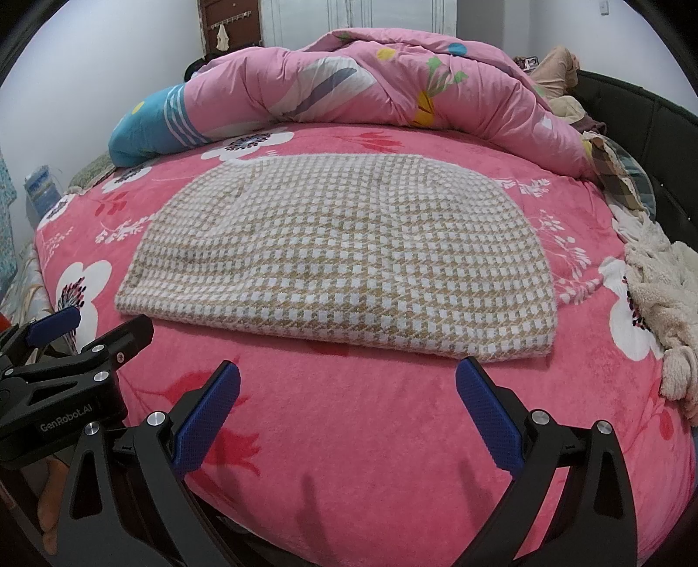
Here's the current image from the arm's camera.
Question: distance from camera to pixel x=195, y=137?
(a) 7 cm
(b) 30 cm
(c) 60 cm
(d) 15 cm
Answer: c

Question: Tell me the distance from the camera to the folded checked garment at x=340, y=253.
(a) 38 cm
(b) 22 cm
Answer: b

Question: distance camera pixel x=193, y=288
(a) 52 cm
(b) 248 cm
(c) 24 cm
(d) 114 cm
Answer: c

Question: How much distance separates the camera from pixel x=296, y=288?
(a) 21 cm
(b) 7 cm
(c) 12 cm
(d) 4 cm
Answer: a

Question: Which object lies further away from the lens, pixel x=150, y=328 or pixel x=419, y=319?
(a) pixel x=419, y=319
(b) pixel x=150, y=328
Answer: a

